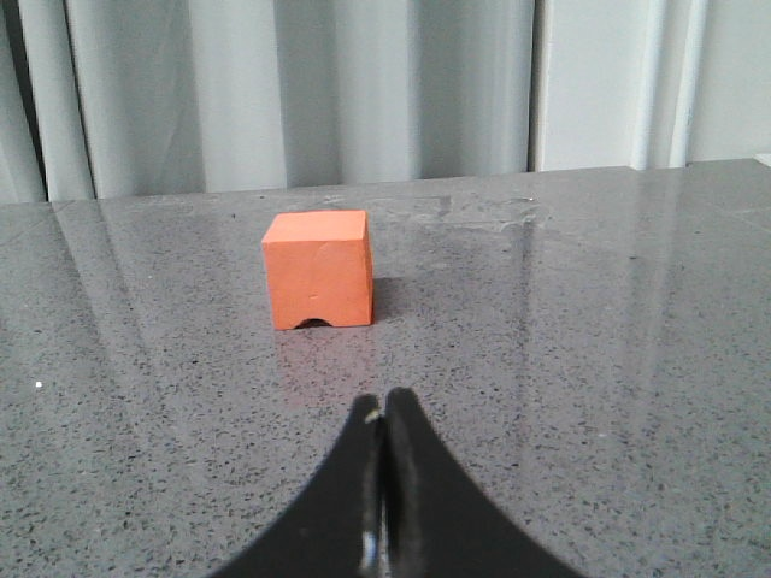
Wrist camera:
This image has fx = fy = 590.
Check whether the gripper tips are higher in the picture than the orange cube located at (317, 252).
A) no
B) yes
A) no

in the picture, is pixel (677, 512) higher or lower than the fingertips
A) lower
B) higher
A) lower

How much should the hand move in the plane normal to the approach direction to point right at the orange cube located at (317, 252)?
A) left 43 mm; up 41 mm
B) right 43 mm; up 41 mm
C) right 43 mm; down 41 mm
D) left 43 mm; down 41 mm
D) left 43 mm; down 41 mm

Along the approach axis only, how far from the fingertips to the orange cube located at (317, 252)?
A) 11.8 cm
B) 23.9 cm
B) 23.9 cm

